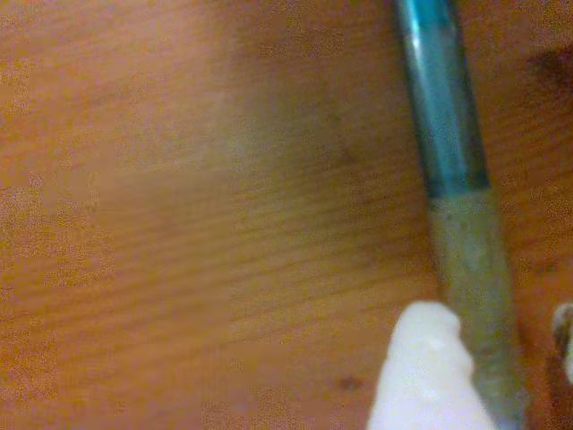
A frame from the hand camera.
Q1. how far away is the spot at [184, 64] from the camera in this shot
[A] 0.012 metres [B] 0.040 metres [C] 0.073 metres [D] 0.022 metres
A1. C

